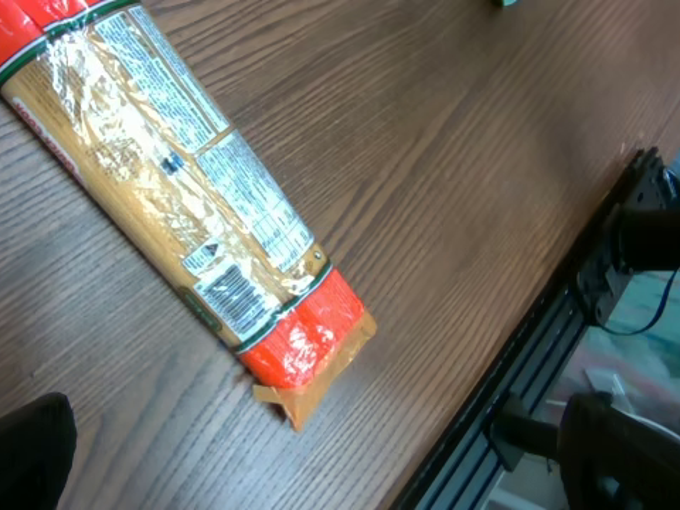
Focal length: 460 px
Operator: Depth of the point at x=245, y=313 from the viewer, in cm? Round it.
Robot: approx. 26 centimetres
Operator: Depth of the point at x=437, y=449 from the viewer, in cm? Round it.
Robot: approx. 37 centimetres
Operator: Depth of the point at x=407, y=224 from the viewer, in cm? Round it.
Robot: approx. 36 centimetres
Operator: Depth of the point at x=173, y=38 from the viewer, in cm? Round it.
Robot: approx. 26 centimetres
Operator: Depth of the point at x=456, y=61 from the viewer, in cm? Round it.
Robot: approx. 40 centimetres
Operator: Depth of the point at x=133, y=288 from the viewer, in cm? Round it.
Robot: approx. 25 centimetres
